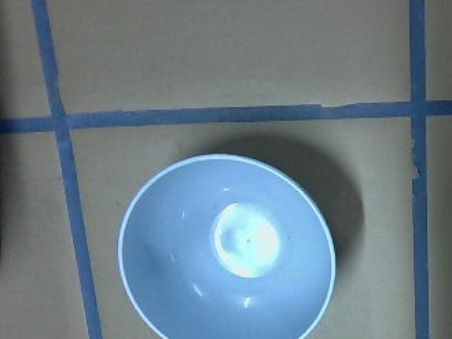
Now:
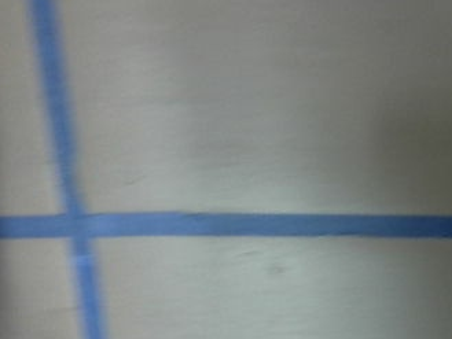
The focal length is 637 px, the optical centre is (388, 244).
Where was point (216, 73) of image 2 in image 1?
[137, 23]
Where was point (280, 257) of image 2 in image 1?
[182, 137]
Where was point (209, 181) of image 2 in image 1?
[137, 90]
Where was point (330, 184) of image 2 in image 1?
[207, 87]
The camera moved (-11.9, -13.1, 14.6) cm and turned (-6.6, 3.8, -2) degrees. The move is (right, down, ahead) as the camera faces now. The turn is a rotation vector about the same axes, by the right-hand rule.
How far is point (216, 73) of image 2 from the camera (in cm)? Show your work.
Match in image 1: (137, 23)
Lens distortion: small
Corrected for the turn = (137, 23) rotated by (6.6, -3.8, 2) degrees = (82, -82)
Disparity in y = -82 - 73 = -155 px
Pixels from centre = -82 - 244 = -326 px
Depth = (focal length * move down - pixels from centre * move ahead) / disparity = (637 * (-13.1) - (-326) * 14.6) / (-155) = (-8344.7 - (-4759.6)) / (-155) = -3585.1 / (-155) = 23.1 cm
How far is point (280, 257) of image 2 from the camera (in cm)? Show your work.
Match in image 1: (182, 137)
Lens distortion: small
Corrected for the turn = (182, 137) rotated by (6.6, -3.8, 2) degrees = (133, 48)
Disparity in y = 48 - 257 = -209 px
Pixels from centre = 48 - 244 = -196 px
Depth = (focal length * move down - pixels from centre * move ahead) / disparity = (637 * (-13.1) - (-196) * 14.6) / (-209) = (-8344.7 - (-2861.6)) / (-209) = -5483.1 / (-209) = 26.2 cm
